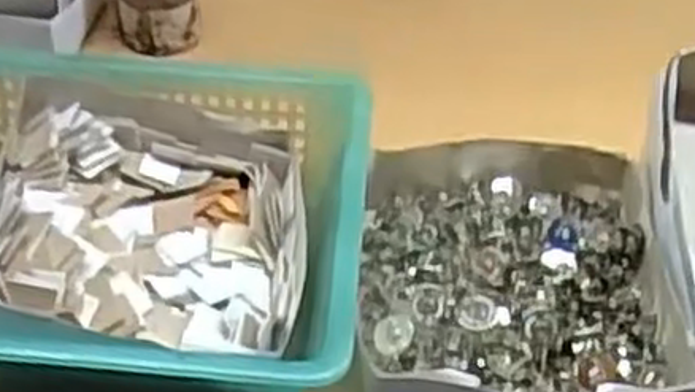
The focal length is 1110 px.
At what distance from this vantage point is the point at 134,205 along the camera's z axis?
501mm

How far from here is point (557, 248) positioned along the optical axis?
51.0cm

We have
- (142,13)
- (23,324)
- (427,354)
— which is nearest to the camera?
(23,324)

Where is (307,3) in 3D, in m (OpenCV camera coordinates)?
(-0.025, -0.116, 0.677)

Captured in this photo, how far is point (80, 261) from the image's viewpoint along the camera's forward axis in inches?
17.79

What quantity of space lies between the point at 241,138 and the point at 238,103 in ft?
0.056

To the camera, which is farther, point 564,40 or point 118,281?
point 564,40

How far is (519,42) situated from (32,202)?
33.0cm

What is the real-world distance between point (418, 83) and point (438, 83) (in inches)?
0.50

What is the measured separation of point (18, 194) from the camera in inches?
18.52

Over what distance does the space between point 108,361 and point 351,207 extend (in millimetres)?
119

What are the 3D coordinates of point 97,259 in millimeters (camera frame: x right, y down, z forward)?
(-103, 26, 456)

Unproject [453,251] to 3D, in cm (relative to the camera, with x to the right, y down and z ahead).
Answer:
(4.7, 2.5, 50.0)

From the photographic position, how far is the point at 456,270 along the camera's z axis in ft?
1.618

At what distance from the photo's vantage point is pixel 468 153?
54.0 centimetres

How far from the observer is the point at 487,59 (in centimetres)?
68.2

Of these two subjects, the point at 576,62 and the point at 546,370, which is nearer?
the point at 546,370

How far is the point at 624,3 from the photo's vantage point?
666mm

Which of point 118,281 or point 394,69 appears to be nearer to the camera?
point 118,281

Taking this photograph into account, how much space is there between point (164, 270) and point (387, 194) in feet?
0.391

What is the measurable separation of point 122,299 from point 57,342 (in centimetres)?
3.7

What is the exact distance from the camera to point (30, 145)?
493 millimetres

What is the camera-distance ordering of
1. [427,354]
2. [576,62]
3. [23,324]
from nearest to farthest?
1. [23,324]
2. [427,354]
3. [576,62]
